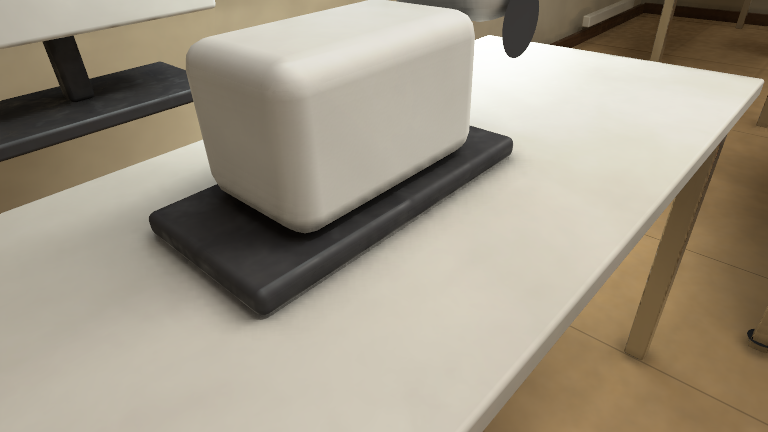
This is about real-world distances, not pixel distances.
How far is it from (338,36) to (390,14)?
10.7cm

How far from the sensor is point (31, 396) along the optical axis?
1.303 feet

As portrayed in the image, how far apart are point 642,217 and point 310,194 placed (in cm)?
38.3

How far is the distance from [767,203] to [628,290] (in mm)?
877

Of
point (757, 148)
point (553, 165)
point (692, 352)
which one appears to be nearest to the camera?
point (553, 165)

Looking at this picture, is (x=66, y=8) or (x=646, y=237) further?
(x=646, y=237)

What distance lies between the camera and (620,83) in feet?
3.166

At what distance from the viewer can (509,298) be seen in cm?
47.3

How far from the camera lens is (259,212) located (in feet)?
1.836

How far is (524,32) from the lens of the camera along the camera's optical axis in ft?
2.154

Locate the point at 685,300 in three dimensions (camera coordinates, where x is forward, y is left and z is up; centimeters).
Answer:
(152.6, -91.7, -25.7)

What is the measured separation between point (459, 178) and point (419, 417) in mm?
332

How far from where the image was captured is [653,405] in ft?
4.019

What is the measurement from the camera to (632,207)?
1.960ft

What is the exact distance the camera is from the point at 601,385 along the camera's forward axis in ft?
4.195

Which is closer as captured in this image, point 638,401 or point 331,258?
point 331,258

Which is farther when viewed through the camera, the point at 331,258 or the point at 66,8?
the point at 66,8

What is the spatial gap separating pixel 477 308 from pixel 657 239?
1597mm

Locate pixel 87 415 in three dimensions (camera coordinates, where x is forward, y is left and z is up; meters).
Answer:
(0.381, 0.225, -0.151)

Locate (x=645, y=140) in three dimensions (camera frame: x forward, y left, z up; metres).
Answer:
(0.750, -0.391, 0.113)

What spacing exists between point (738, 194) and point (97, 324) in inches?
91.04

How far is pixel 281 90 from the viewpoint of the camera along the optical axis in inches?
16.55

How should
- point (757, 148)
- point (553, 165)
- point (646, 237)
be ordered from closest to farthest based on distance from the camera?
point (553, 165) < point (646, 237) < point (757, 148)
